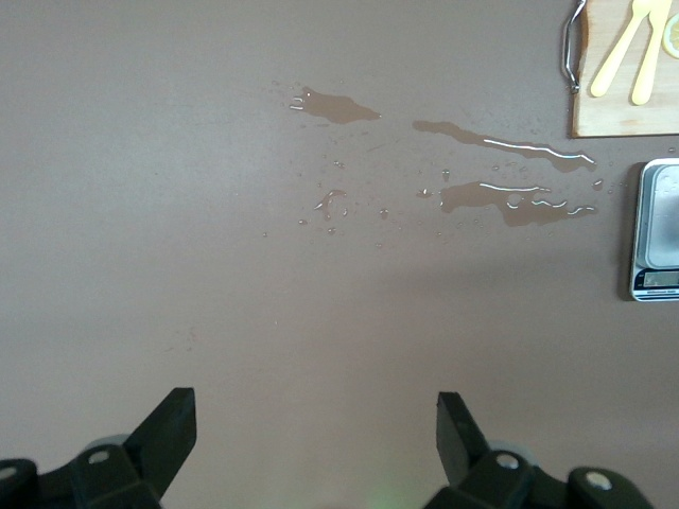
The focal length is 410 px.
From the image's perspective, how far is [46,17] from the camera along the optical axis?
0.54 metres

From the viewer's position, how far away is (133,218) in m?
0.59

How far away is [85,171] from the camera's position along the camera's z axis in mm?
574

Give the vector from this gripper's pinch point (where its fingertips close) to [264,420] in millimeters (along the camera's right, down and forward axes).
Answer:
(-114, 194, 486)

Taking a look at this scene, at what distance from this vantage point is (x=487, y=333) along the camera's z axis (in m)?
0.62

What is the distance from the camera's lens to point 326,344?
0.63 metres

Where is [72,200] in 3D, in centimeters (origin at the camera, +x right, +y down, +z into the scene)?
(-38.5, -8.3, 58.1)

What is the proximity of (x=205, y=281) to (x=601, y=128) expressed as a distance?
0.59 m

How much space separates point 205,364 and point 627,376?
660 millimetres

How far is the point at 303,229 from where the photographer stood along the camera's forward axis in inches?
23.34

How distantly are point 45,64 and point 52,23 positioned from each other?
5.2 cm

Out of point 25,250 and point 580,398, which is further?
point 580,398

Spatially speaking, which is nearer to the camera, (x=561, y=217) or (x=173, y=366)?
(x=561, y=217)

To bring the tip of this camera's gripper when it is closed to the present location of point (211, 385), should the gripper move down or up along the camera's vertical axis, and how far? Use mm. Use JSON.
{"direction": "down", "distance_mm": 135}

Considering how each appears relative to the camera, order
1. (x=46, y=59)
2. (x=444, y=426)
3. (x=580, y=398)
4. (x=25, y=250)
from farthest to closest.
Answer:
(x=580, y=398) > (x=25, y=250) > (x=46, y=59) > (x=444, y=426)

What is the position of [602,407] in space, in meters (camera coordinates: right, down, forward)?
(0.414, 0.238, 0.650)

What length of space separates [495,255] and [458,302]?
8.9 cm

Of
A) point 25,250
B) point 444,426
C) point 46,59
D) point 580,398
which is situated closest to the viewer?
point 444,426

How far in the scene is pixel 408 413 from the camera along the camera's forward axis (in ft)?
2.13

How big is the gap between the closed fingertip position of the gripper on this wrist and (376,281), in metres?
0.45

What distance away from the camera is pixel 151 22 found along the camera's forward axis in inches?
21.17

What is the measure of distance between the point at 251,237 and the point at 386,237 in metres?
0.20

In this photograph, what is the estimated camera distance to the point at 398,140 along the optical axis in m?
0.57

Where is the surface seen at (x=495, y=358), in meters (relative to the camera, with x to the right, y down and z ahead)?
(0.237, 0.155, 0.633)

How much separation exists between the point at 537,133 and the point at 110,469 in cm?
61.3

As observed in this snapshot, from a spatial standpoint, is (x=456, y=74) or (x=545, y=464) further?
(x=545, y=464)

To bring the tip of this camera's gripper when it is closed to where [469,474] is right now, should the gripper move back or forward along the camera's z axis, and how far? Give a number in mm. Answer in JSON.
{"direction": "back", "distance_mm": 56}
